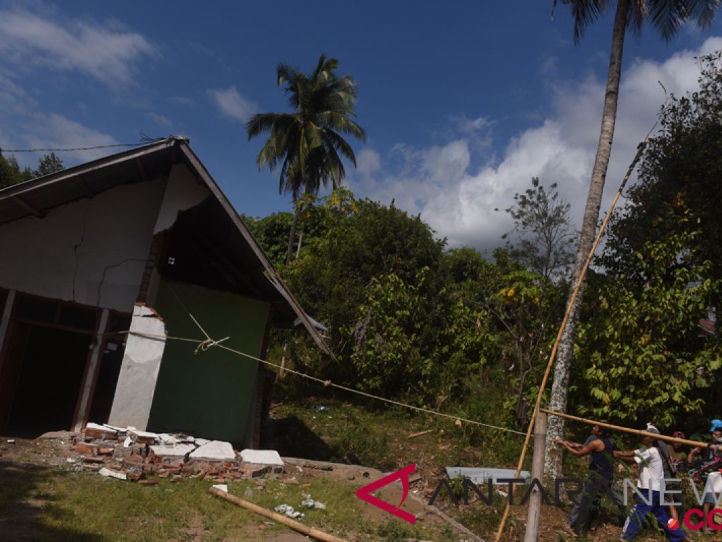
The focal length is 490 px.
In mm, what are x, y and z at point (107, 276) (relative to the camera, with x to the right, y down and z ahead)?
(-4384, 88, 8439)

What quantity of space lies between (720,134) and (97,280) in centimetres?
1351

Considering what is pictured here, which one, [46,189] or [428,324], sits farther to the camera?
[428,324]

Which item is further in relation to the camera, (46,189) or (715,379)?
(715,379)

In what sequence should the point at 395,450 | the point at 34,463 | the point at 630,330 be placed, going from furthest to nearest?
the point at 395,450, the point at 630,330, the point at 34,463

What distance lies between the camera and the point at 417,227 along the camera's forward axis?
18.3 metres

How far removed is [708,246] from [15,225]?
14.1 m

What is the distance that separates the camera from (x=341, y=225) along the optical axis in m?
19.6

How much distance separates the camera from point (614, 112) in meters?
9.60

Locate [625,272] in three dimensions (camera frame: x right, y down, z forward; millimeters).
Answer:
(6572, 26, 12011)

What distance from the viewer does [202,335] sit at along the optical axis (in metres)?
9.79

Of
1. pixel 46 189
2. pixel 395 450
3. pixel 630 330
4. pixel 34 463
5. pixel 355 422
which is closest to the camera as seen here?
pixel 34 463

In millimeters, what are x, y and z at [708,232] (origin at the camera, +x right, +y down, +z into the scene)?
(8007, -879, 11115)

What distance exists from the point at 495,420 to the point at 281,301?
7.07 meters

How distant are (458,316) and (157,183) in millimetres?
11429

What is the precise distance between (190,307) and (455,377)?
9332mm

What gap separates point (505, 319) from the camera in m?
15.0

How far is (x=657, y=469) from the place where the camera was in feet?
21.0

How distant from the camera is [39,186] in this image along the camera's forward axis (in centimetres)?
755

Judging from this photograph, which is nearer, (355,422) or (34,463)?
(34,463)

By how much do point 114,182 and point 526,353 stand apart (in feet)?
34.2

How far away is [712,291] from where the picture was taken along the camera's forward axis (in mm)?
9740

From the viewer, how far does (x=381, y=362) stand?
15830mm
